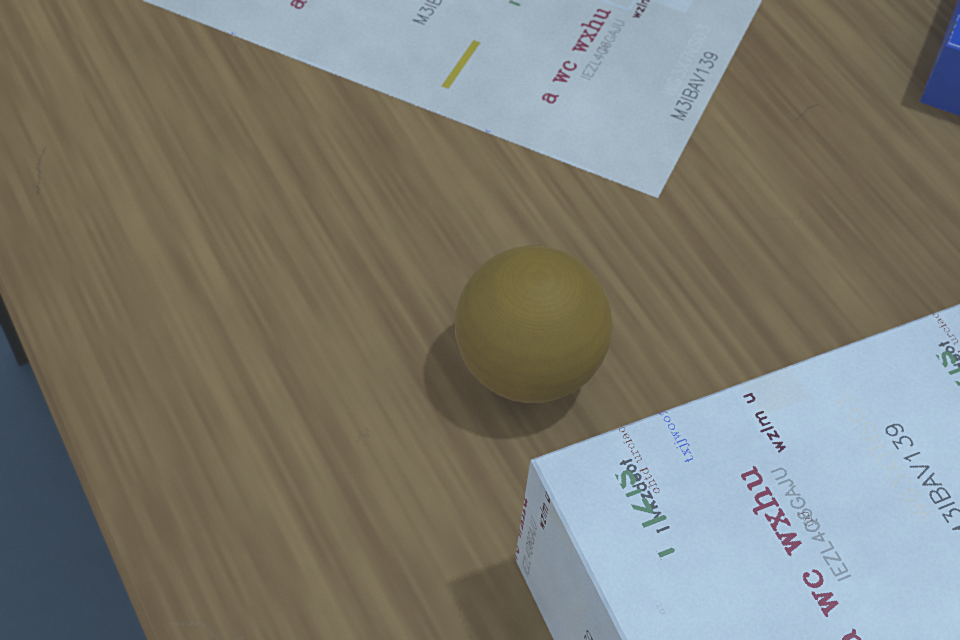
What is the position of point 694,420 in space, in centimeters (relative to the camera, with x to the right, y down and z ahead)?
(5.0, 2.3, 30.9)

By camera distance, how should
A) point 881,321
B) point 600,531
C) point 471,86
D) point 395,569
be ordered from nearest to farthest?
point 600,531, point 395,569, point 881,321, point 471,86

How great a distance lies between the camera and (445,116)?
43.4 cm

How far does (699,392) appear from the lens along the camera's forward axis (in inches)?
14.87

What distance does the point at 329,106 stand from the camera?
43.4 centimetres

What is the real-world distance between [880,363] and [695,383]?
69 mm

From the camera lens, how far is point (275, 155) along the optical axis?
1.382 ft

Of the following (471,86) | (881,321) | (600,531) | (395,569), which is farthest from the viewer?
(471,86)

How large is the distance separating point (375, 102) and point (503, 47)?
0.05 meters

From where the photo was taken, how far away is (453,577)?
342 millimetres

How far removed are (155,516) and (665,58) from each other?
0.753ft

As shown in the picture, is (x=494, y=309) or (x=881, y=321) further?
(x=881, y=321)

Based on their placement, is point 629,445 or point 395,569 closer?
point 629,445

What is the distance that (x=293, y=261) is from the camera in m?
0.40

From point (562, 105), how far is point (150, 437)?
0.17 meters

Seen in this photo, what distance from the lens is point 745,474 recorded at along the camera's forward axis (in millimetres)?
301

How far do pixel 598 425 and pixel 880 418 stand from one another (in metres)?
0.09

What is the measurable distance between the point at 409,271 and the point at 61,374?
0.10m

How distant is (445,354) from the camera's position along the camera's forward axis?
1.250 feet

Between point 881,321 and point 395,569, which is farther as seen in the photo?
point 881,321

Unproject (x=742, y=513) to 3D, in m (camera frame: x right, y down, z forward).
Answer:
(0.058, 0.043, 0.295)

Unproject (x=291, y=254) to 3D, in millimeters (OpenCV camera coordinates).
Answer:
(-56, -20, 399)

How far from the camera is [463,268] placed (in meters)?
0.40
